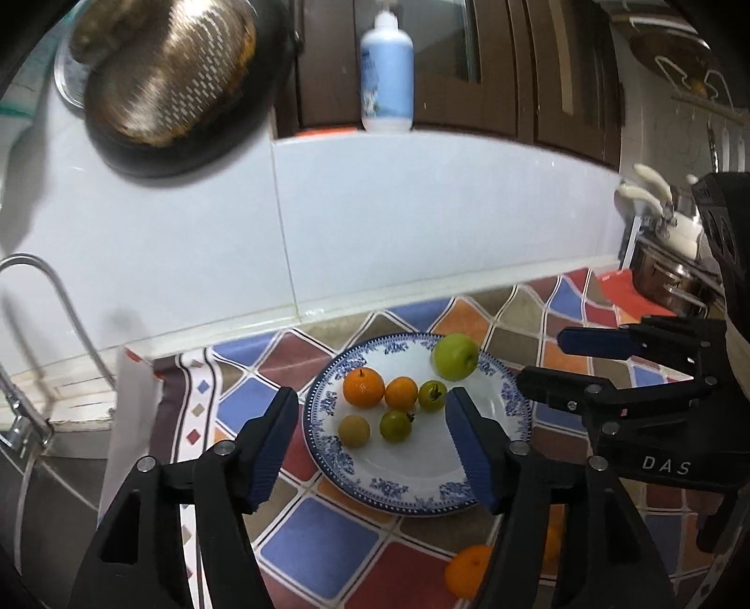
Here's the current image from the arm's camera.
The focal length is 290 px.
Prompt: Edge to edge, how wide is the small tan fruit seen at [353, 429]?
A) 6.2 centimetres B) 1.3 centimetres C) 2.8 centimetres D) 13.5 centimetres
Response: C

Prompt: The green apple seen at [455, 355] less wide than 2.3 centimetres?
A) Yes B) No
Response: B

Prompt: Any idea how far the blue-and-white plate seen at [430, 468] is from the green apple seen at [455, 355]?
A) 21.8 centimetres B) 41.6 centimetres C) 11.4 centimetres D) 6.0 centimetres
Response: C

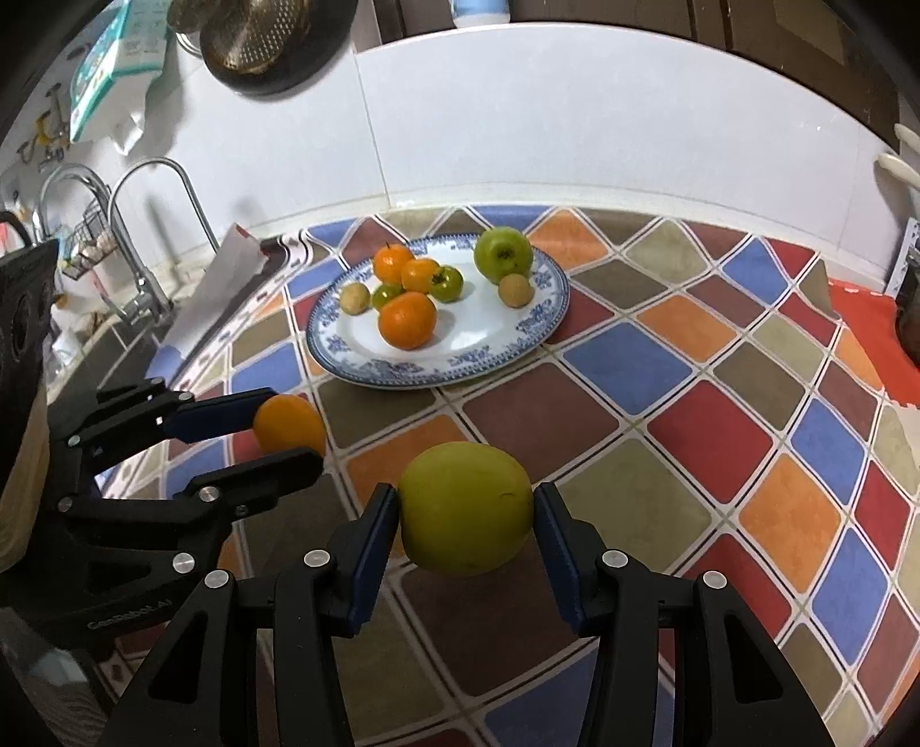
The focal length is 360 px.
Prompt: Edge to edge, how wide is the yellow-green fruit seen at [465, 508]?
A) 8.5 centimetres B) 4.3 centimetres
Response: B

Prompt: Any idea how far the colourful chequered cloth seen at [660, 403] is from the blue-and-white plate seen at [356, 357]?
A) 12.7 centimetres B) 20.5 centimetres
Response: B

